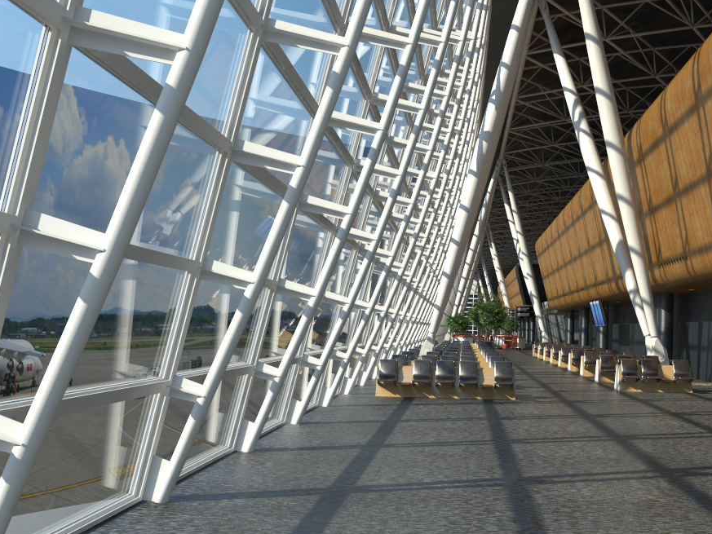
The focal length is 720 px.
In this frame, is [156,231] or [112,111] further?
[156,231]

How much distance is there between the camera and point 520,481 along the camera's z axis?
7.52 meters

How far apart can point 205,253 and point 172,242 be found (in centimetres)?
59

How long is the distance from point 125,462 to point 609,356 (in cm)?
1887

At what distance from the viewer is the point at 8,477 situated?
381cm

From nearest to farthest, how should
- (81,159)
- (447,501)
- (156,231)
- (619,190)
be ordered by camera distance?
(81,159) < (156,231) < (447,501) < (619,190)

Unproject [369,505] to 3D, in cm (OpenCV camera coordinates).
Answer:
(13, 218, 641)

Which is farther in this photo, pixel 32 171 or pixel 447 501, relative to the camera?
pixel 447 501

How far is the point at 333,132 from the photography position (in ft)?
33.5

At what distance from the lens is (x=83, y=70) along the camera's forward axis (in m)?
4.36

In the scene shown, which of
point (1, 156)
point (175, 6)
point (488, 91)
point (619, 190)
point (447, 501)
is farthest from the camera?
point (488, 91)

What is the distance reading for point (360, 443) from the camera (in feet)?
32.6

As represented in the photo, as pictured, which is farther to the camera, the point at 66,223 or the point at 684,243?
the point at 684,243

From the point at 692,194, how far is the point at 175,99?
56.8 feet

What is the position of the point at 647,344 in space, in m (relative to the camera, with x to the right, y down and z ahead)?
(9.95, 2.64, 24.18)

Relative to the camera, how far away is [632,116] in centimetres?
5355

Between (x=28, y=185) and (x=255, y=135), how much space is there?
3.65m

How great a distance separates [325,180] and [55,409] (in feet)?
23.8

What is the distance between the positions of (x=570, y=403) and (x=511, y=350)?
3747 cm

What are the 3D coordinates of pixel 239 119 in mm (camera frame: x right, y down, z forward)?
(-1051, -1324, 6688)

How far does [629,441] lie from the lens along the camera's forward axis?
34.0ft

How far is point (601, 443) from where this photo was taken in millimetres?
10172

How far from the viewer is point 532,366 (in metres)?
31.1
